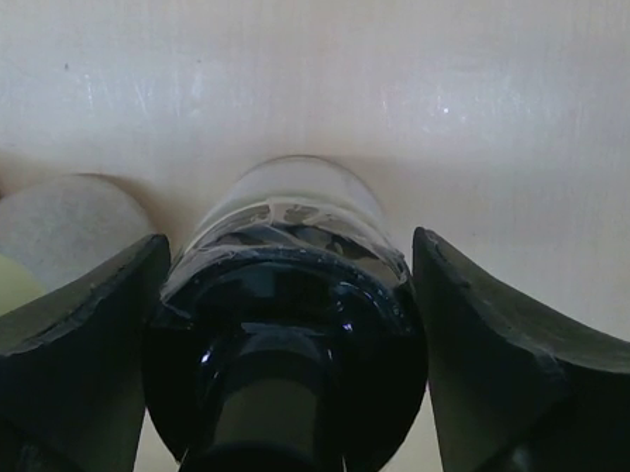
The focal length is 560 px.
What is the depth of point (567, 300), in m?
0.215
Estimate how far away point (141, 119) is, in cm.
20.9
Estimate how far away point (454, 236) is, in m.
0.212
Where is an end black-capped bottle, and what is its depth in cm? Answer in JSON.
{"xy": [282, 354], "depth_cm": 9.2}
